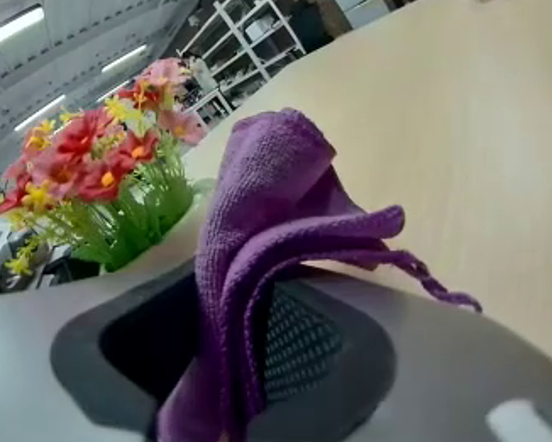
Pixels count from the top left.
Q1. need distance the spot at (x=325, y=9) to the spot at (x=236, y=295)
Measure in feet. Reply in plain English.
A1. The distance from the spot at (x=325, y=9) to the spot at (x=236, y=295) is 14.1 feet.

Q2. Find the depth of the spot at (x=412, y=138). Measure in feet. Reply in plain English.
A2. The camera is separated from the spot at (x=412, y=138) by 0.8 feet.

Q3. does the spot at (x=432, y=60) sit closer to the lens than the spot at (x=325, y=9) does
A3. Yep

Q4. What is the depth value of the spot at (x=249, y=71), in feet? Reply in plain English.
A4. The distance between the lens and the spot at (x=249, y=71) is 13.8 feet.

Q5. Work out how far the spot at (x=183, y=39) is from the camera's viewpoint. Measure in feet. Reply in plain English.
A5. The spot at (x=183, y=39) is at a depth of 13.9 feet.

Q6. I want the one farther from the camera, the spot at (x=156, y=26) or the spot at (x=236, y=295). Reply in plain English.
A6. Seen from the camera, of the spot at (x=156, y=26) and the spot at (x=236, y=295) the further one is the spot at (x=156, y=26).

